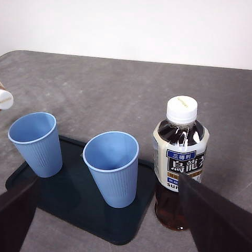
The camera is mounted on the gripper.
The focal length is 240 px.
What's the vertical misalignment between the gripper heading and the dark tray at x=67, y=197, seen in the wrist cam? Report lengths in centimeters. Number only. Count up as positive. -19.6
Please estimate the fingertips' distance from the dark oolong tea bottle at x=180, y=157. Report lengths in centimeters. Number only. 15.4
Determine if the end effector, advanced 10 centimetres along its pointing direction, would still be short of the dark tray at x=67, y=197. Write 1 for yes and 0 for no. 1
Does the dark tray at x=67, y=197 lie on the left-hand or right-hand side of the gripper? left
